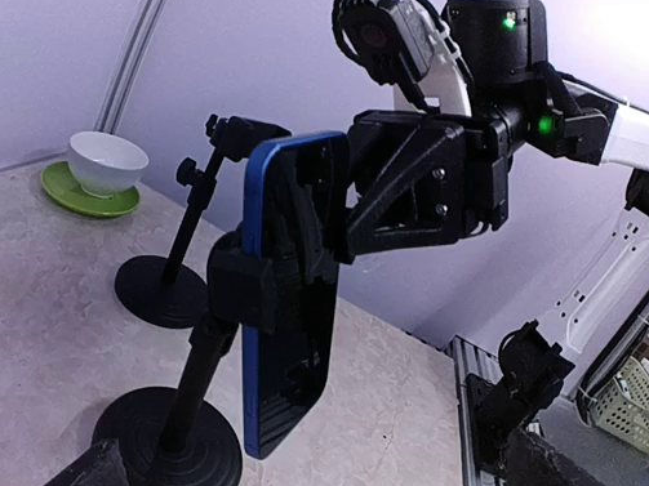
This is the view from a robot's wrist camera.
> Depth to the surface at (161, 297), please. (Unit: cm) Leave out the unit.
46.5
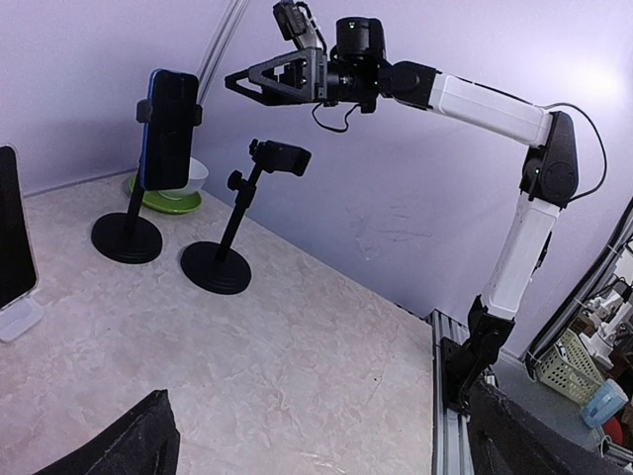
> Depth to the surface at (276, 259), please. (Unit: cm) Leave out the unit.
64.4
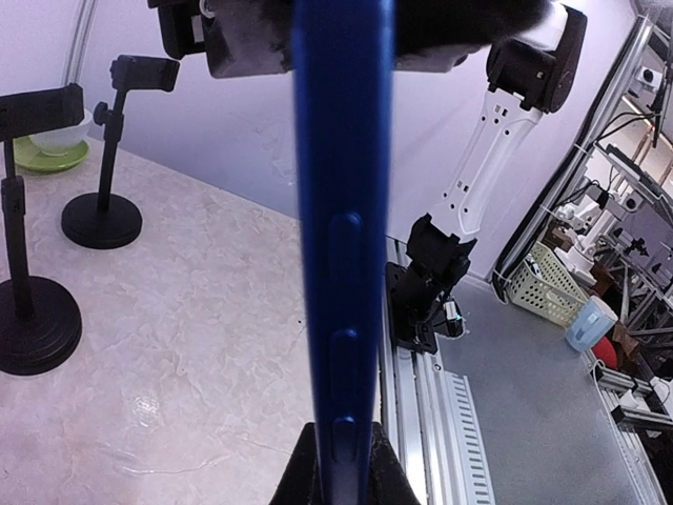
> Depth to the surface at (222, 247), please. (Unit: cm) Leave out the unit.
49.5
